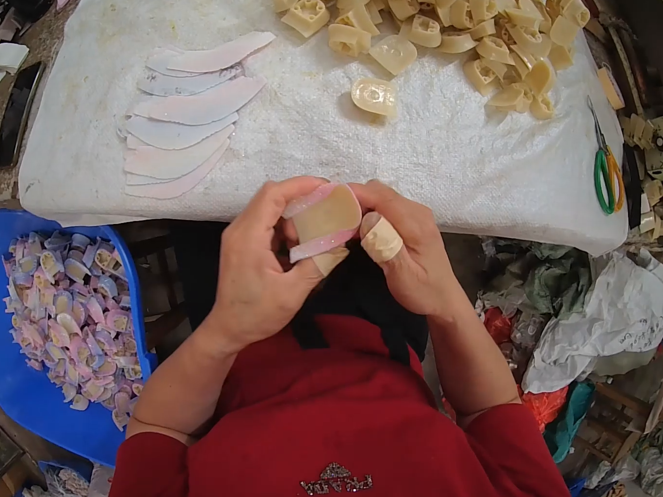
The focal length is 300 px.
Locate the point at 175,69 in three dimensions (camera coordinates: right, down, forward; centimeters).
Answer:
(-16.2, -18.8, 23.9)

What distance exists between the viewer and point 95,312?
38.5 centimetres

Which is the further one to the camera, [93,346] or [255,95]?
[93,346]

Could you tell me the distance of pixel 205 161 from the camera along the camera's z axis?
25.0cm

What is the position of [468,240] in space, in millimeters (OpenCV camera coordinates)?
(517, -29, 1044)

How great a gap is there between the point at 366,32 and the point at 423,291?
9.56 inches

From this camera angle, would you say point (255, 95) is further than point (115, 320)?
No

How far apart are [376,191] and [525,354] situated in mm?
1125

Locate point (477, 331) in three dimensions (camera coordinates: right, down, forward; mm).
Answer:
(129, 73, 232)

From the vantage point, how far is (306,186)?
0.19 m

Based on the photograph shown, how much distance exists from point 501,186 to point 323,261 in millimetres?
231

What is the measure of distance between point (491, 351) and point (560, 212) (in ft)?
0.74

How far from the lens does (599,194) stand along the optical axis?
31.2 cm

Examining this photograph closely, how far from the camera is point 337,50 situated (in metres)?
0.26

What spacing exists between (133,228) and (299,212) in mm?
1008

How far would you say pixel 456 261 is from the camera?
104.3 centimetres

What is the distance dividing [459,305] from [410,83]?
227 mm

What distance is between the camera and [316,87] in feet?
0.86

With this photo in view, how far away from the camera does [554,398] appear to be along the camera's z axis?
2.683ft

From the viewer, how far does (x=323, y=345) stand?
13.08 inches
